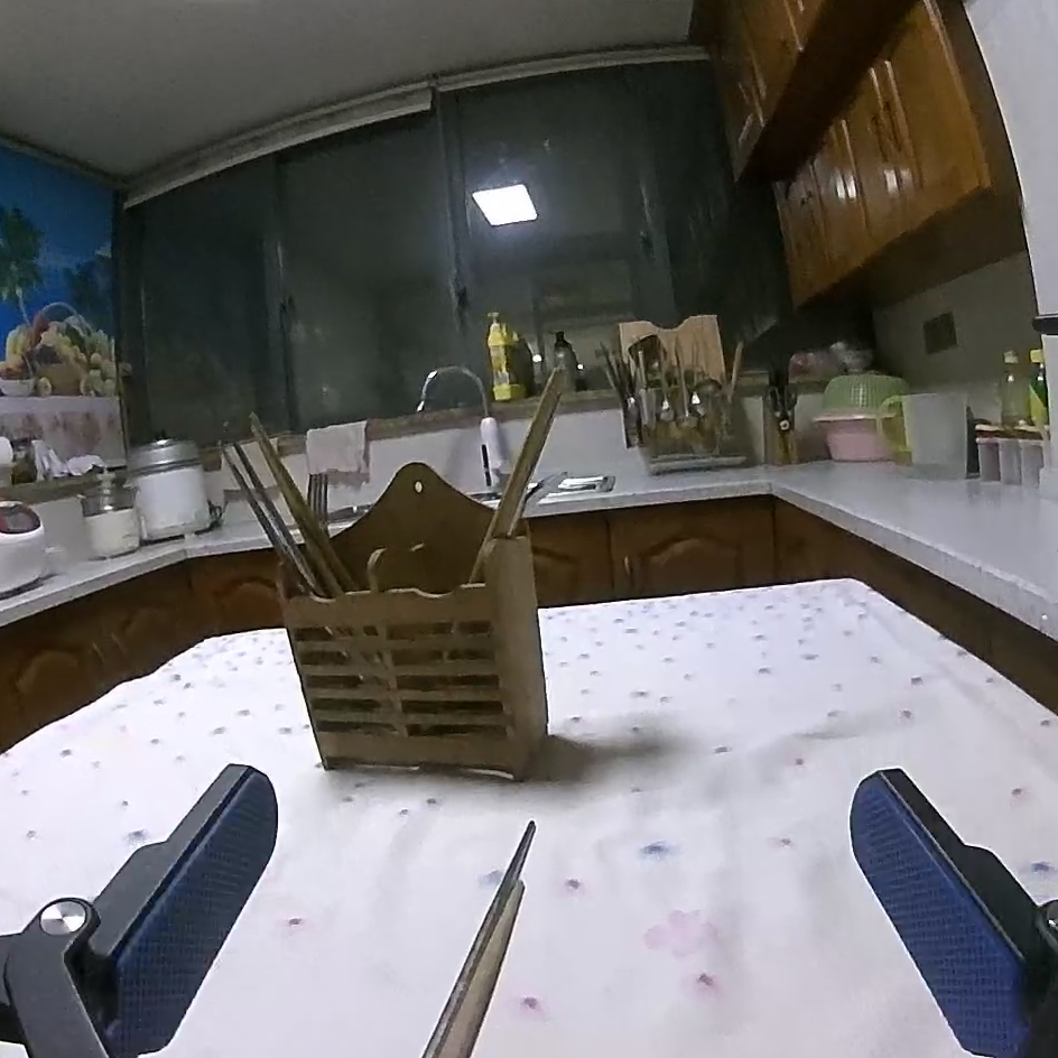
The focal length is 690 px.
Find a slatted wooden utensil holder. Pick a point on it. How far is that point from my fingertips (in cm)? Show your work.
Where the fingertips would meet: at (565, 761), depth ≈ 12.9 cm
Slatted wooden utensil holder: at (417, 669), depth ≈ 38.9 cm
Ahead = object depth − fingertip depth = 38.9 − 12.9 = 26.0 cm
Right of the fingertips ≈ -8.3 cm
Down from the fingertips ≈ 2.0 cm
Distance = √(ahead² + right² + down²) = √(26.0² + (-8.3)² + 2.0²) = 27.4 cm
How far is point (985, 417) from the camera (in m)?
1.33
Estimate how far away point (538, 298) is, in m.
2.06
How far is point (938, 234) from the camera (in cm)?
102.9
